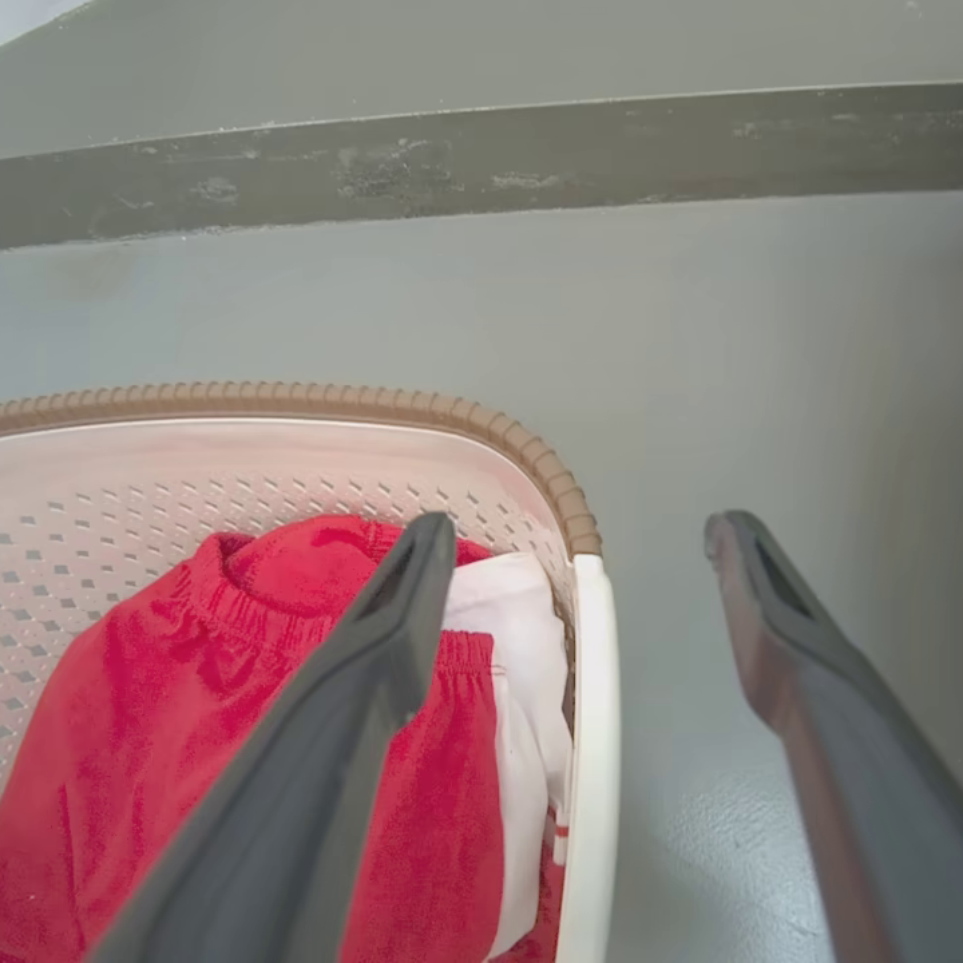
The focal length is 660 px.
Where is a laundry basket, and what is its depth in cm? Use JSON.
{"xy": [52, 496], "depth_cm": 26.4}
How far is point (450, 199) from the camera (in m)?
0.454
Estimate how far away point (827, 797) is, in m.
0.068
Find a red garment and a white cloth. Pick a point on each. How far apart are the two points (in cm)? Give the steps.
Red garment: at (170, 677), depth ~ 24.6 cm
White cloth: at (498, 593), depth ~ 26.3 cm
Difference in the image plane ~ 12.7 cm
Depth difference = 26.3 - 24.6 = 1.7 cm
Distance = sqrt(difference in the image plane**2 + depth difference**2) = sqrt(12.7**2 + 1.7**2) = 12.8 cm
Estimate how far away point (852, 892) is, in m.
0.061
